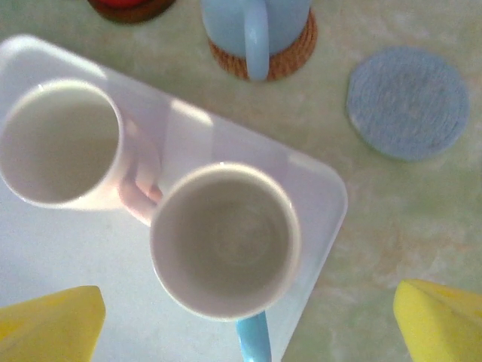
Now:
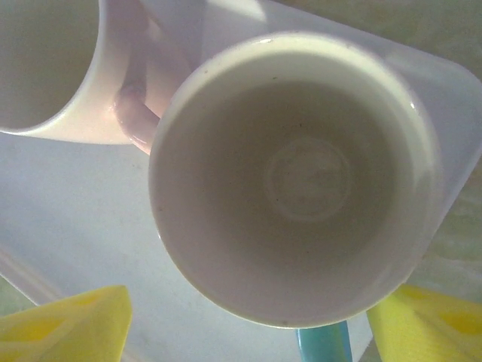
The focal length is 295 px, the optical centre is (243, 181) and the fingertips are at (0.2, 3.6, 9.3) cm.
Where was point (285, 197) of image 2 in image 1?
[226, 248]
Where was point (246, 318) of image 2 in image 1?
[207, 316]
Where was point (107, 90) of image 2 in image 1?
[117, 179]
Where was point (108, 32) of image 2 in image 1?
[124, 146]
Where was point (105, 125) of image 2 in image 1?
[108, 199]
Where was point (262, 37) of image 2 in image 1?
[217, 162]
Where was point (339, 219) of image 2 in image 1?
[262, 263]
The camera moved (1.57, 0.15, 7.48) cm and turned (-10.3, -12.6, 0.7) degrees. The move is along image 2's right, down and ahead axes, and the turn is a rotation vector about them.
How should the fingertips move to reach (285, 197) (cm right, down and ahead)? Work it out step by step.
Same point in image 1: (226, 248)
Lens distortion: small
With the camera's turn undone = (226, 248) rotated by (10.3, 12.6, -0.7) degrees = (292, 194)
Parallax in x = 292 - 285 = 7 px, too small to triangulate
Depth: about 17.9 cm
Right of the camera = (x - centre x) * depth / focal length = (285 - 243) * 17.9 / 295 = 2.5 cm
Down from the camera = (y - centre y) * depth / focal length = (197 - 181) * 17.9 / 295 = 1.0 cm
From the fingertips = (right, down, depth) - fingertips = (2.5, 1.0, 17.9) - (0.2, 3.6, 9.3) = (2.3, -2.6, 8.6) cm
Between the fingers? no
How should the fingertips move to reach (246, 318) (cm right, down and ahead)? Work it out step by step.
Same point in image 1: (207, 316)
Lens distortion: small
With the camera's turn undone = (207, 316) rotated by (10.3, 12.6, -0.7) degrees = (274, 256)
Parallax in y = 256 - 318 = -62 px
Pixels from centre = 256 - 181 = 75 px
Depth = (focal length * move down - pixels from centre * move ahead) / parallax = (295 * 0.15 - 75 * 7.48) / (-62) = (44.25 - 561) / (-62) = -516.75 / (-62) = 8.3 cm
Right of the camera = (x - centre x) * depth / focal length = (246 - 243) * 8.3 / 295 = 0.1 cm
Down from the camera = (y - centre y) * depth / focal length = (318 - 181) * 8.3 / 295 = 3.9 cm
From the fingertips = (right, down, depth) - fingertips = (0.1, 3.9, 8.3) - (0.2, 3.6, 9.3) = (-0.1, 0.3, -1.0) cm
Between the fingers? yes
